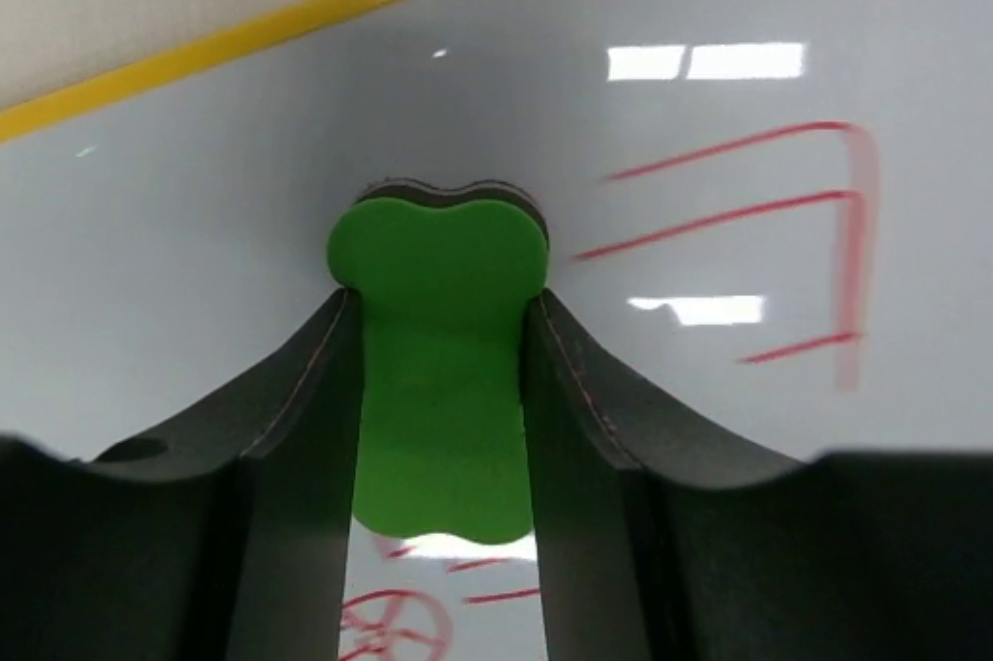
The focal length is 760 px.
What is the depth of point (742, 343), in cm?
16.4
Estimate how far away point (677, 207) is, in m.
0.16
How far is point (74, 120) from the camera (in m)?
0.16
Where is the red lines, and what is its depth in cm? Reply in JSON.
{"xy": [756, 211], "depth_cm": 15.5}
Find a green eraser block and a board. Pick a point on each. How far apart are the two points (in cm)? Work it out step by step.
Green eraser block: pixel (437, 366), depth ≈ 14.8 cm
Board: pixel (174, 250), depth ≈ 16.6 cm
Gap across the image ≈ 6.2 cm
Depth gap = 16.6 - 14.8 = 1.8 cm
Total distance = sqrt(gap across the image^2 + depth gap^2) = sqrt(6.2^2 + 1.8^2) = 6.5 cm
